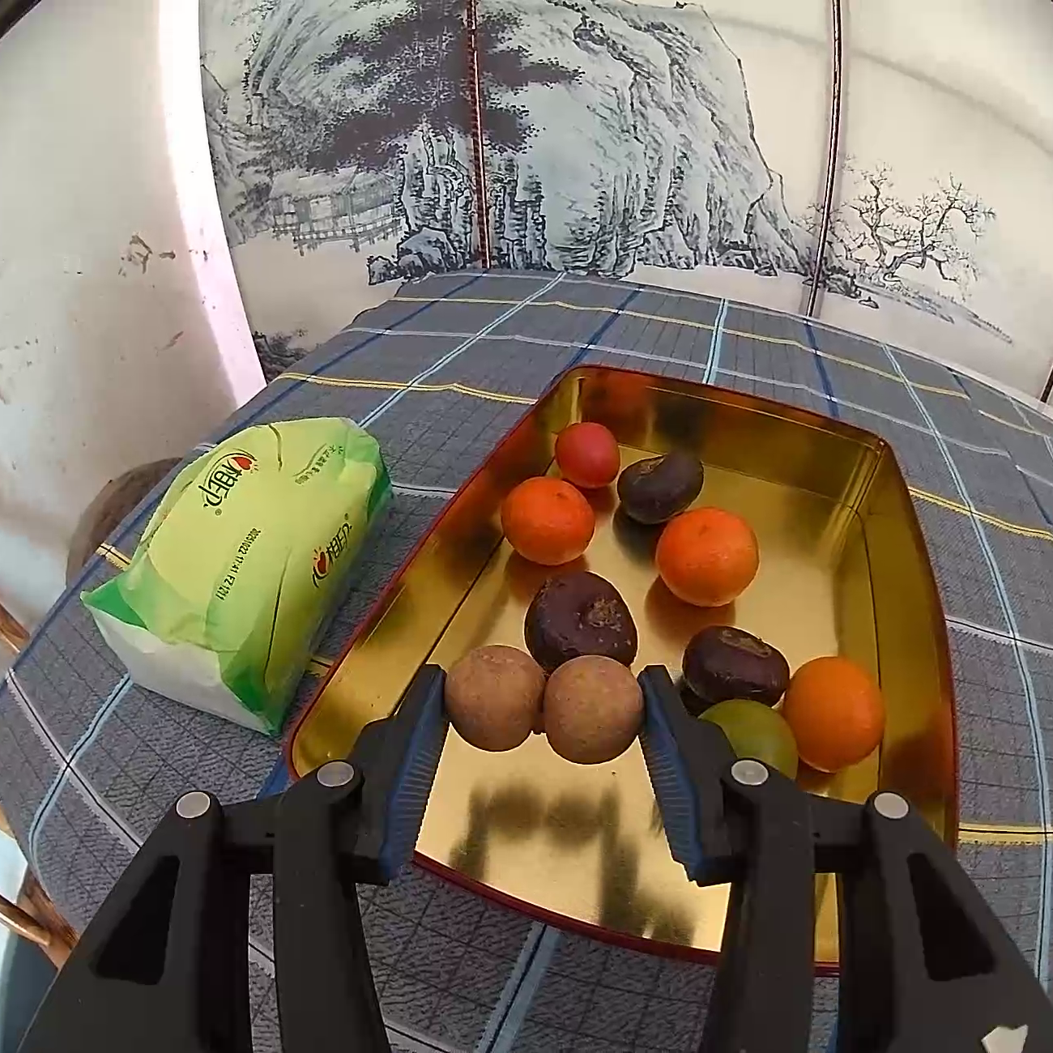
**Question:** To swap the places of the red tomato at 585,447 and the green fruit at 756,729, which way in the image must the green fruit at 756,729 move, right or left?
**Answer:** left

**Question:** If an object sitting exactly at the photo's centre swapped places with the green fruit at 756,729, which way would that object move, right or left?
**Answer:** right

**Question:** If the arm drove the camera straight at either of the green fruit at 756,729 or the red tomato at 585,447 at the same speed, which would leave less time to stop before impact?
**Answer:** the green fruit

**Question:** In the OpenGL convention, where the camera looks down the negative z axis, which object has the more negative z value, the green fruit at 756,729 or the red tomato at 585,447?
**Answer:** the red tomato

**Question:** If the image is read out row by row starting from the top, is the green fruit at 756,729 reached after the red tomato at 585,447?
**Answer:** yes

